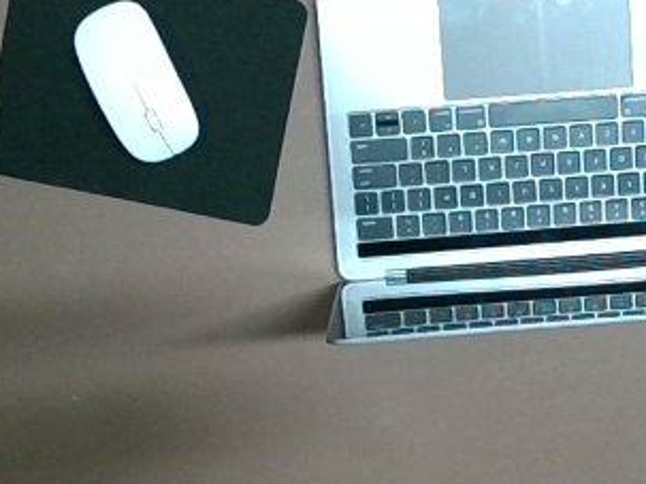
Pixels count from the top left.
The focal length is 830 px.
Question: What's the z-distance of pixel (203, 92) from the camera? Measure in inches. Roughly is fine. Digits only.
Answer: 23

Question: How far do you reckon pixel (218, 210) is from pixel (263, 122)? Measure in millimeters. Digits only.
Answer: 70

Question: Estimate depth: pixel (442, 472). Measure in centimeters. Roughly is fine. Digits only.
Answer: 62

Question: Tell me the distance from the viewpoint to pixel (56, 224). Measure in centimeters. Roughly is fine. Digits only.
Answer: 60

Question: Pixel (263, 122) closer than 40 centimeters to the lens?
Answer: No.

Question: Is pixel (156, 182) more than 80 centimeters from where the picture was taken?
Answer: No.

